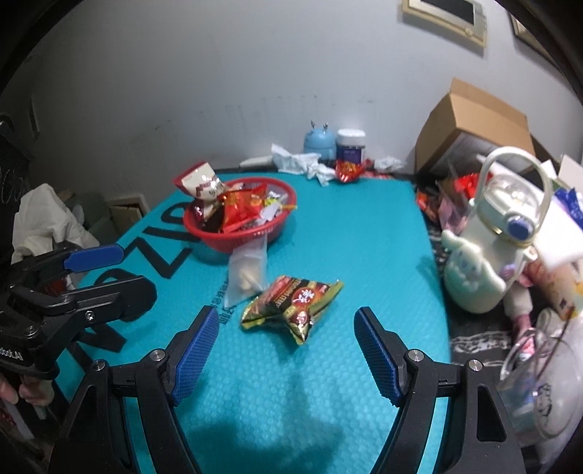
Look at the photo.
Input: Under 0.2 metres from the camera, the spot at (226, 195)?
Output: no
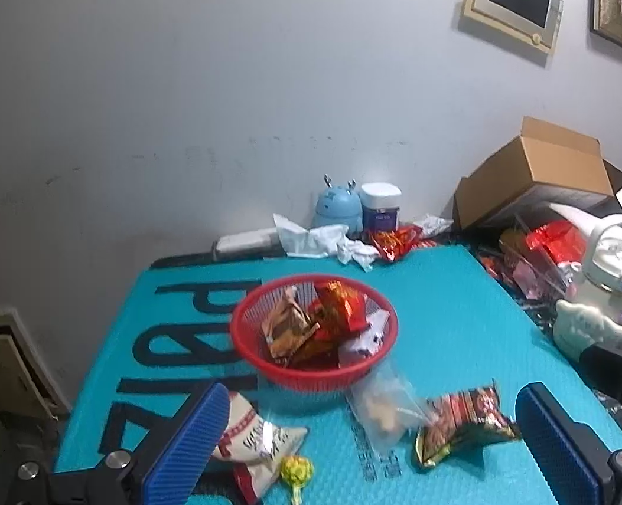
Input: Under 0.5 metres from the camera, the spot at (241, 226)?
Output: no
